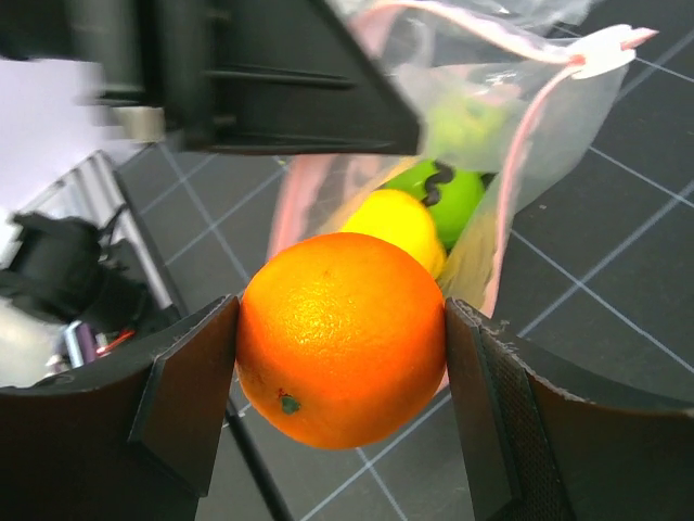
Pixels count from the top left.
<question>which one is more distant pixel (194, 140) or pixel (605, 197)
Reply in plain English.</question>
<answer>Probably pixel (605, 197).</answer>
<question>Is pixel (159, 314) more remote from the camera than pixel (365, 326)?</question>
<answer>Yes.</answer>
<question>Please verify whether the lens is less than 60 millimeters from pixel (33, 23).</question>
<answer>No.</answer>
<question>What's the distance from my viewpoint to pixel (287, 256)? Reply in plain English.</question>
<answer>Maybe 138 millimeters.</answer>
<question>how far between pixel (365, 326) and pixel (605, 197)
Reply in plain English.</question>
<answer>Around 325 millimeters, point to point.</answer>
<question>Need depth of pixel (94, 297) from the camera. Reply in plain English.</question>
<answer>395 millimeters.</answer>
